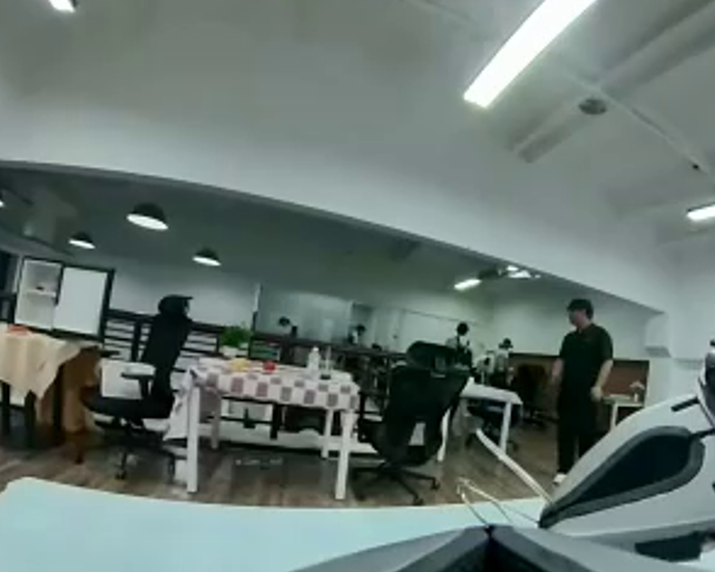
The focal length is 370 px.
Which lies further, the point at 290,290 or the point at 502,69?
the point at 290,290

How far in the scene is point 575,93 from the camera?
2.752m

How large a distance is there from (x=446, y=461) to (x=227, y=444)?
194.5 centimetres

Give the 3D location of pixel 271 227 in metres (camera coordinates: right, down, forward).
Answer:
(-1.201, -0.811, 5.356)

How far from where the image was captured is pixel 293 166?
3.384 m

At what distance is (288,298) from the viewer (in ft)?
17.359

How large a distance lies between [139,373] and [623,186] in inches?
197.00

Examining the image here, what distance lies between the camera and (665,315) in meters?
3.881

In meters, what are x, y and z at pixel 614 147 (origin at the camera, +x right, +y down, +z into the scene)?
(2.516, -1.573, 3.146)

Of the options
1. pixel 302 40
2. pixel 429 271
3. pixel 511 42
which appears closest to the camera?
pixel 511 42

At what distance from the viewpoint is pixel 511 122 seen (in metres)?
3.497

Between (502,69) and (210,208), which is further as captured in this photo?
(210,208)

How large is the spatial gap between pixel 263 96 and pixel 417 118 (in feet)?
4.727

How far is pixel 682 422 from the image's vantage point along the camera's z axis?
12.9cm

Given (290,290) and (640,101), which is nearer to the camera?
(640,101)

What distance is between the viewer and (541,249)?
12.053ft

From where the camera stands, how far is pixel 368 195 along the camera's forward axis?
346.0 cm

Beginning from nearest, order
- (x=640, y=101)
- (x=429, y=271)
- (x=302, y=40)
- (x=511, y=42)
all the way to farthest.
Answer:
(x=511, y=42)
(x=640, y=101)
(x=302, y=40)
(x=429, y=271)

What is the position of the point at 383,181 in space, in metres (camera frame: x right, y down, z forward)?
(0.213, -0.981, 3.497)

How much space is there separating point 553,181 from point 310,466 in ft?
12.645

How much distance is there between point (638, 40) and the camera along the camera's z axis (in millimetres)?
2008

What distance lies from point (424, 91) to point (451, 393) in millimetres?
2931

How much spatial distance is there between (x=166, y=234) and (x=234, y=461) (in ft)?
13.052
